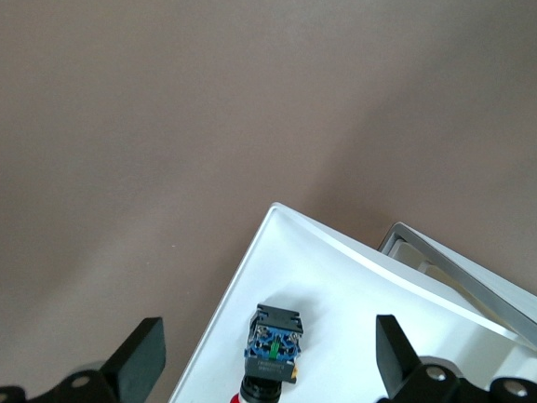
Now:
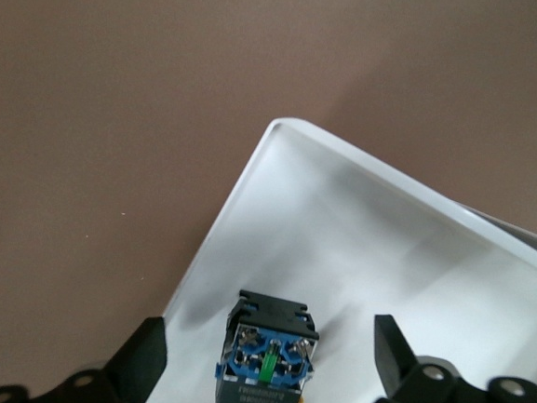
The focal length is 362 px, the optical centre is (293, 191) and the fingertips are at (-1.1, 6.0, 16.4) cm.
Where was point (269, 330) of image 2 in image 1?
[274, 328]
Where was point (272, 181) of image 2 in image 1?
[275, 240]
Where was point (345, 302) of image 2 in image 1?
[324, 310]
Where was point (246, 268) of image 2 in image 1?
[262, 290]
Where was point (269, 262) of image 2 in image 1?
[276, 287]
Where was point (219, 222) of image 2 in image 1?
[245, 264]
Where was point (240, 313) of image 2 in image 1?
[257, 318]
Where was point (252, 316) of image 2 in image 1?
[264, 320]
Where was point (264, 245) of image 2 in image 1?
[272, 277]
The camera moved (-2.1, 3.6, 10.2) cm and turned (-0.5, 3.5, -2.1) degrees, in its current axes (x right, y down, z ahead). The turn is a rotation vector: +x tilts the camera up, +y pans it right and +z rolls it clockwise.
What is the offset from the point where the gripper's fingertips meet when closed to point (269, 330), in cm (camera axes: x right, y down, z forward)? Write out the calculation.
Same point in image 1: (274, 328)
Lens distortion: small
Corrected for the turn = (274, 328) rotated by (0.5, -3.5, 2.1) degrees = (247, 324)
Disparity in x = 247 - 269 = -22 px
Pixels from centre = 247 - 293 = -46 px
Depth = (focal length * move right - pixels from centre * move ahead) / disparity = (362 * (-2.1) - (-46) * 10.2) / (-22) = (-760.2 - (-469.2)) / (-22) = -291 / (-22) = 13.2 cm
Right of the camera = (x - centre x) * depth / focal length = (269 - 293) * 13.2 / 362 = -0.9 cm
Down from the camera = (y - centre y) * depth / focal length = (330 - 191) * 13.2 / 362 = 5.1 cm
Offset = (right, down, depth) - fingertips = (-0.9, 5.1, 13.2) - (-1.1, 6.0, 16.4) = (0.2, -0.9, -3.2) cm
Between the fingers? maybe
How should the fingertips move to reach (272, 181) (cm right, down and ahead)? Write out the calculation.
Same point in image 1: (275, 240)
Lens distortion: small
Corrected for the turn = (275, 240) rotated by (0.5, -3.5, 2.1) degrees = (251, 236)
Disparity in y = 236 - 181 = 55 px
Pixels from centre = 236 - 191 = 45 px
Depth = (focal length * move down - pixels from centre * move ahead) / disparity = (362 * 3.6 - 45 * 10.2) / 55 = (1303.2 - 459) / 55 = 844.2 / 55 = 15.3 cm
Right of the camera = (x - centre x) * depth / focal length = (272 - 293) * 15.3 / 362 = -0.9 cm
Down from the camera = (y - centre y) * depth / focal length = (181 - 191) * 15.3 / 362 = -0.4 cm
Offset = (right, down, depth) - fingertips = (-0.9, -0.4, 15.3) - (-1.1, 6.0, 16.4) = (0.2, -6.4, -1.1) cm
Between the fingers? no
